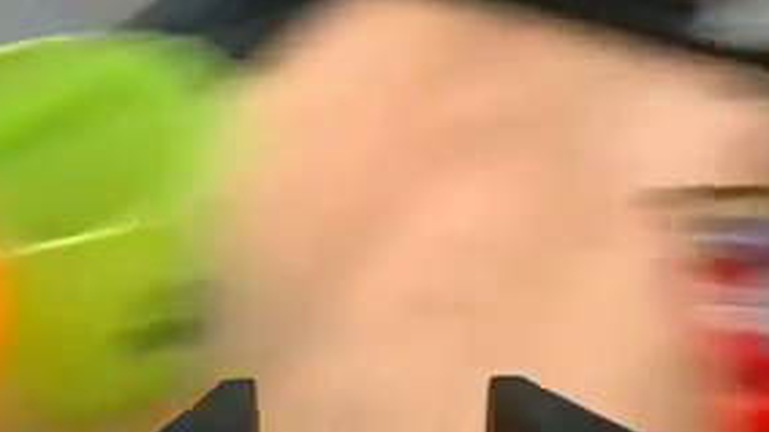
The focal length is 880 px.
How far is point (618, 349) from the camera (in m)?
0.422
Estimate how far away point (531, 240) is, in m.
0.479
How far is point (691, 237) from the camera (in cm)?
48.0
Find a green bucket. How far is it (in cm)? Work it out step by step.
Pixel: (58, 129)
Edges: (18, 395), (56, 38)
Apparent size = √((56 − 18)² + (395 − 38)²) = 359 px
Actual size ≈ 16.2 cm
Depth = focal length × actual size ÷ apparent size = 880 × 16.2 ÷ 359 = 39.7 cm
